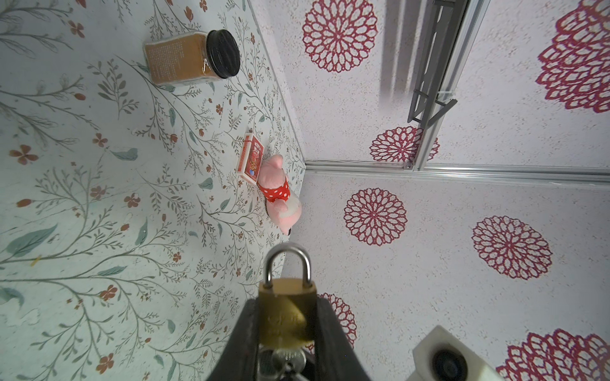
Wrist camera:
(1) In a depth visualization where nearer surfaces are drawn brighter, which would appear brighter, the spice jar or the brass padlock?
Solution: The brass padlock.
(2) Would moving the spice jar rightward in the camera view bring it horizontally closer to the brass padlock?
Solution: Yes.
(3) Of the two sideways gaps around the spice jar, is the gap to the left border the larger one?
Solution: No.
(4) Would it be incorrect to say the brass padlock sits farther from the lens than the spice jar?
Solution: Yes.
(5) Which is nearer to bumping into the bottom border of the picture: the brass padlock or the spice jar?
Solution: The brass padlock.
